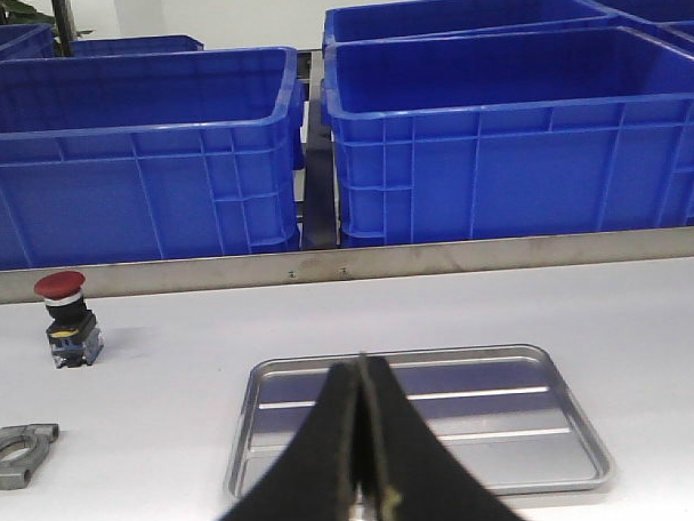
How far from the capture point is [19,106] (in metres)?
0.806

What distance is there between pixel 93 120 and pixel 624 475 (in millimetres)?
795

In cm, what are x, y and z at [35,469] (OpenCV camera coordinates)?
(-20.6, 13.8, 37.9)

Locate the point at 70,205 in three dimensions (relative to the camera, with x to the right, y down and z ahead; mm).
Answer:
(-278, -56, 570)

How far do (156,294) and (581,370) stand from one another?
1.405ft

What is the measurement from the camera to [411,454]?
79 millimetres

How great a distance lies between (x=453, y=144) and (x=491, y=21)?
655 mm

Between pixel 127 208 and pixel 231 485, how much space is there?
1.078ft

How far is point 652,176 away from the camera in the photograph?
1.888 feet

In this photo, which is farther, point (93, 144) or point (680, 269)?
point (680, 269)

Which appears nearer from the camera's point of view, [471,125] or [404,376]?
[404,376]

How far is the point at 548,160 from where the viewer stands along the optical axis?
56.2 centimetres

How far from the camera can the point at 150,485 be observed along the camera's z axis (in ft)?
1.195

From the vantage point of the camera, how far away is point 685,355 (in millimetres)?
457

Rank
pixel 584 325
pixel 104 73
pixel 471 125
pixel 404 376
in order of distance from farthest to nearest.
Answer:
pixel 104 73 → pixel 471 125 → pixel 584 325 → pixel 404 376

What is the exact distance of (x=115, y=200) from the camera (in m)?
0.570

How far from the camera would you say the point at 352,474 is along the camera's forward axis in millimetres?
78

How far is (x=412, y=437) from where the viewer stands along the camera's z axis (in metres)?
0.083

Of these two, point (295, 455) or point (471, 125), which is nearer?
point (295, 455)

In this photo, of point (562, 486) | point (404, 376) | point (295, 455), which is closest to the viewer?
point (295, 455)

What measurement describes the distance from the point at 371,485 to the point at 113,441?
1.206 feet

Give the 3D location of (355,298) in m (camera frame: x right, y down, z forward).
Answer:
(0.009, 0.039, 0.572)

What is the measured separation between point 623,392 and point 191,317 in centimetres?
38.6
